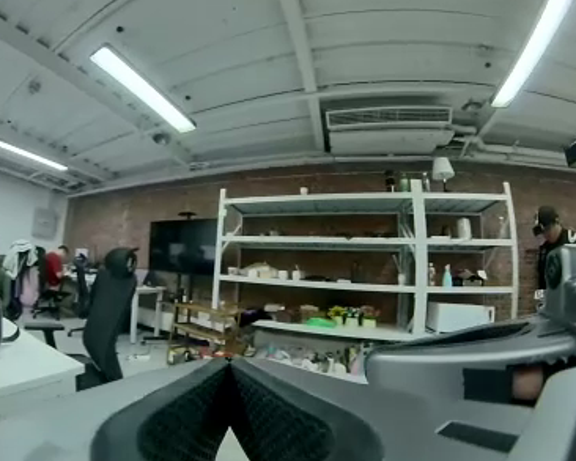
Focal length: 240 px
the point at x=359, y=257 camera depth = 2.78 m.
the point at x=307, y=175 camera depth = 3.13 m.
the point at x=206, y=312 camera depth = 2.19 m.
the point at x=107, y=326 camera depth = 0.89 m.
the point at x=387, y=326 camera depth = 2.38 m.
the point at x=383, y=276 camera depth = 2.69 m.
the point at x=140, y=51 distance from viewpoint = 1.51 m.
